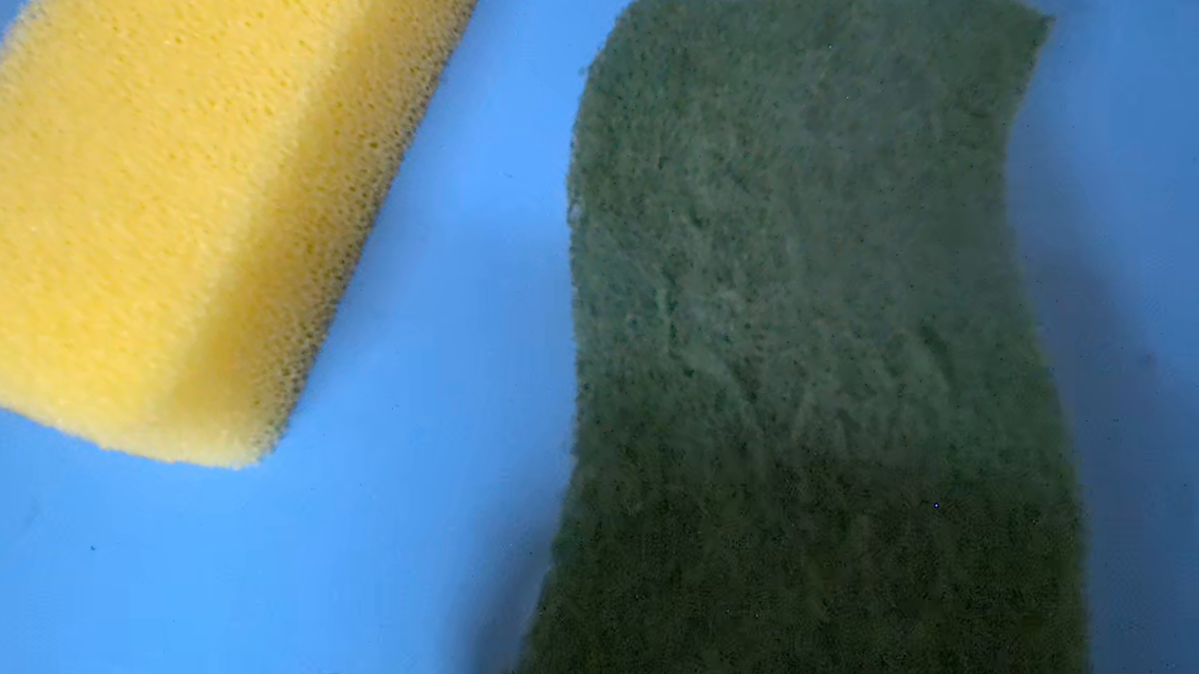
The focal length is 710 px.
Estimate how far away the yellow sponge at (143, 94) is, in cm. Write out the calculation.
Actual size ~ 7.5 cm
Edges: (8, 34), (381, 202)
Size in the image = sqrt((381 - 8)**2 + (202 - 34)**2) = 409 px
Distance = focal length * actual size / size in the image = 710 * 7.5 / 409 = 13.0 cm
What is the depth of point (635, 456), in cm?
9.7
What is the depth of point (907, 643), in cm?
8.4
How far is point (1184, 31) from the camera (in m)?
0.127
